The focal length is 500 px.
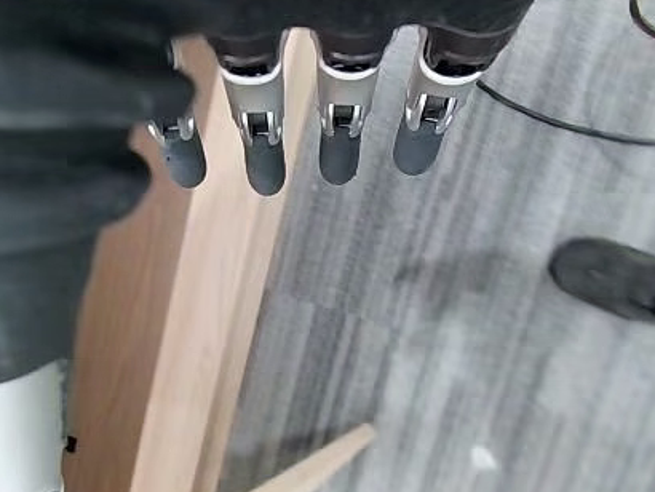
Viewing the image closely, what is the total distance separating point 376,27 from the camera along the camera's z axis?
8.7 cm

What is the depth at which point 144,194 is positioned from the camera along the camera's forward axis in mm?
63

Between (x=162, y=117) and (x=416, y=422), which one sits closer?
(x=162, y=117)

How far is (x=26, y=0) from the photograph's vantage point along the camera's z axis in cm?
4.1

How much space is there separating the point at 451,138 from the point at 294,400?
1.273ft

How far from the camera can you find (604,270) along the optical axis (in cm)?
56.7

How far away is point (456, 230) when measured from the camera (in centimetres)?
63.1

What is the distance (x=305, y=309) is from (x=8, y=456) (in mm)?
631

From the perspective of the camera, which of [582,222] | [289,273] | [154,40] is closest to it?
[154,40]

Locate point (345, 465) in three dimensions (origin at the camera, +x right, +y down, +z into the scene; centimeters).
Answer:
(2.5, 28.8, 64.5)

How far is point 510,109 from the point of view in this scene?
24.55 inches

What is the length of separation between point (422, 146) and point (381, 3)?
95 mm

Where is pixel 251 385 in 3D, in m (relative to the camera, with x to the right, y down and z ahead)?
(-0.108, 0.202, 0.702)

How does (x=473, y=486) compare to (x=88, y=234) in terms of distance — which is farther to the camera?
(x=473, y=486)

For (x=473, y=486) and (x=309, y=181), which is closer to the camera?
(x=473, y=486)

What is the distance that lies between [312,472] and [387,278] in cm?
25.3

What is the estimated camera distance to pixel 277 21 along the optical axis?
0.257 feet

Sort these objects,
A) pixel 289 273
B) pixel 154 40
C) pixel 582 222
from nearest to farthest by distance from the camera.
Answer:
pixel 154 40, pixel 582 222, pixel 289 273

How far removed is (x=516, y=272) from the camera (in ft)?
1.982

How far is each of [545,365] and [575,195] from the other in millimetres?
185

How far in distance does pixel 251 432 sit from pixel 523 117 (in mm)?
525

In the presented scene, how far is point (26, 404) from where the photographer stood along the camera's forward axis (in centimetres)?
5.7

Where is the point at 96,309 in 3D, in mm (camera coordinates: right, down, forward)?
(-349, 94, 716)
